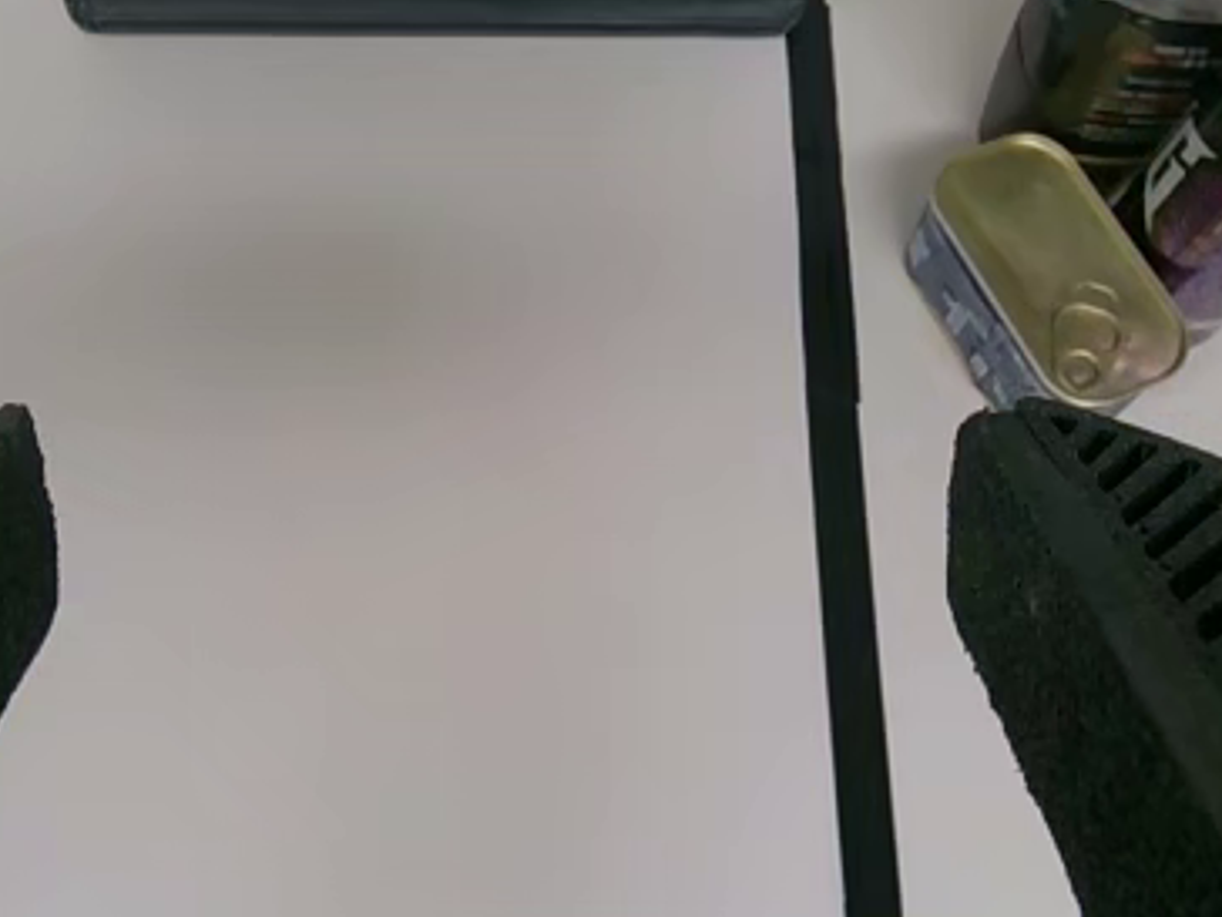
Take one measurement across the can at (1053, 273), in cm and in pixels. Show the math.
Physical size ≈ 6.7 cm
Edges: (955, 341), (1121, 226)
Apparent size = √((1121 - 955)² + (341 - 226)²) = 202 px
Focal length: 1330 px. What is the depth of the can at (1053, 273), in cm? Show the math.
Depth = focal length × physical size / apparent size = 1330 × 6.7 / 202 = 44.1 cm
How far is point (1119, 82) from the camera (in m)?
0.431
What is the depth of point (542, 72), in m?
0.525
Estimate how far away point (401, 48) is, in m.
0.526
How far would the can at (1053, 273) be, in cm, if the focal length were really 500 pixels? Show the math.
Depth = focal length × physical size / apparent size = 500 × 6.7 / 202 = 16.6 cm
